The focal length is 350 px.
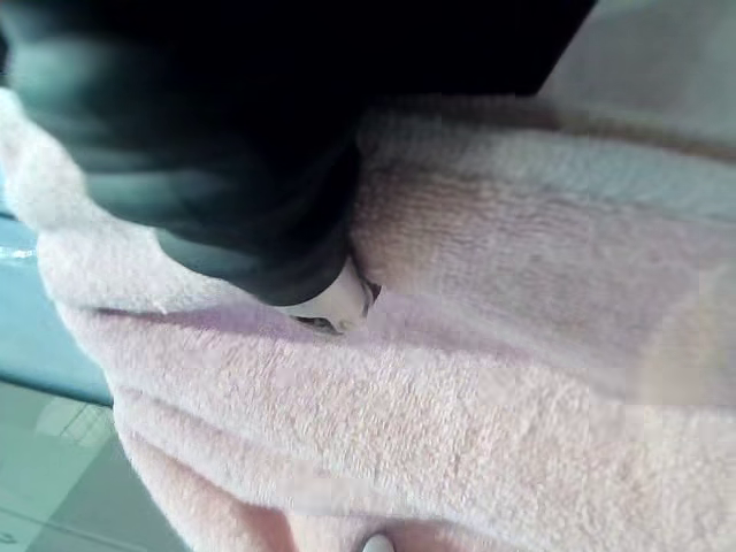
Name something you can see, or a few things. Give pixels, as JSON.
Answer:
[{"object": "pink towel", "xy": [518, 346]}]

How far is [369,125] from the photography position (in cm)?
6.7

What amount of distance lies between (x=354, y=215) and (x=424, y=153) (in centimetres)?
1.8

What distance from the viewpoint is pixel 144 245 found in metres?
0.085

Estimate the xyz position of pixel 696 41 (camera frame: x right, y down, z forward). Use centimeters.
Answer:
(10.2, -7.5, 10.0)

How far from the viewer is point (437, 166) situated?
6.9 centimetres

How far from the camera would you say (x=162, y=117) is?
3.6cm

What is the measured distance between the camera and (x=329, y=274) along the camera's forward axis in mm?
78

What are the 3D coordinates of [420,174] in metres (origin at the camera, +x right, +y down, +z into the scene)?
(0.012, -0.023, 0.070)

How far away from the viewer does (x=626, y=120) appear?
0.350 ft

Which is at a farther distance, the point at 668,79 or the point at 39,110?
the point at 668,79

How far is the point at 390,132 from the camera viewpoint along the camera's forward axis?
0.221 ft

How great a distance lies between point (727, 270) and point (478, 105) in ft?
0.340

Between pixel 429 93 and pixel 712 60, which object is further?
pixel 712 60

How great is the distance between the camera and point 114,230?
84 mm

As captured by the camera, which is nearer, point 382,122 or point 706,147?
point 382,122

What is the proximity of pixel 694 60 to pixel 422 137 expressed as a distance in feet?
0.356

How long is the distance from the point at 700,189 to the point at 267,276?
14.2 cm
